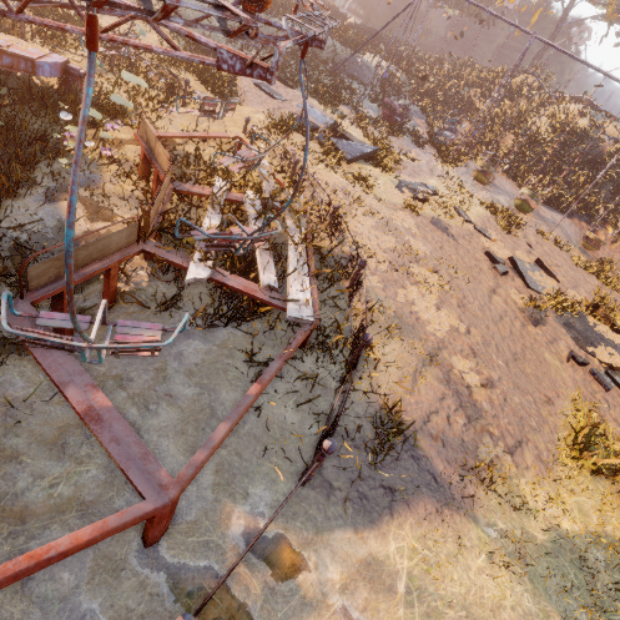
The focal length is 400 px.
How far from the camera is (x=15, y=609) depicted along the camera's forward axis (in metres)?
3.51

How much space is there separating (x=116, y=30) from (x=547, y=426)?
16.3 metres

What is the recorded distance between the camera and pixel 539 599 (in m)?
4.74

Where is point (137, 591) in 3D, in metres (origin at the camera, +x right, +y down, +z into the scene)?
(-1.53, 2.54, 3.81)

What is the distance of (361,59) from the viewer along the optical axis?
85.8 ft

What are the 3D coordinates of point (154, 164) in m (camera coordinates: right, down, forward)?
(-2.75, -2.62, 7.38)

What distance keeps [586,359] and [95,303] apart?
447 inches

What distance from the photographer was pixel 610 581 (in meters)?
5.29

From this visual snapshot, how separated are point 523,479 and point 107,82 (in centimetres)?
1267

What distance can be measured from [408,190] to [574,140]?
602 inches

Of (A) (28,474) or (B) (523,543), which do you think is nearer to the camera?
(A) (28,474)

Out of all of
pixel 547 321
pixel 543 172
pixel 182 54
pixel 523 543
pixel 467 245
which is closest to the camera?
pixel 182 54

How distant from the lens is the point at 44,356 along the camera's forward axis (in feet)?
13.6

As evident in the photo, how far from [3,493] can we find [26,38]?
459 inches

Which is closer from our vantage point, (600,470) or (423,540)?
(423,540)

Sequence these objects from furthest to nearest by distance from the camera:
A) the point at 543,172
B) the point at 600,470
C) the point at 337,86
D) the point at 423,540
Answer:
the point at 543,172 > the point at 337,86 > the point at 600,470 > the point at 423,540

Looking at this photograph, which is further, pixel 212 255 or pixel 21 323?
pixel 212 255

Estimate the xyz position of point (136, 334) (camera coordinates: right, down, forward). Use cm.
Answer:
(-159, 23, 389)

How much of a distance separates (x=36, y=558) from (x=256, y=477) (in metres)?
2.28

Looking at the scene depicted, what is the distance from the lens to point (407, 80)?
94.2 ft

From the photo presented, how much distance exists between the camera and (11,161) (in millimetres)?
6422

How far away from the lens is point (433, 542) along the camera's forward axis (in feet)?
15.9

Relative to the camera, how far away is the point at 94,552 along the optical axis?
155 inches
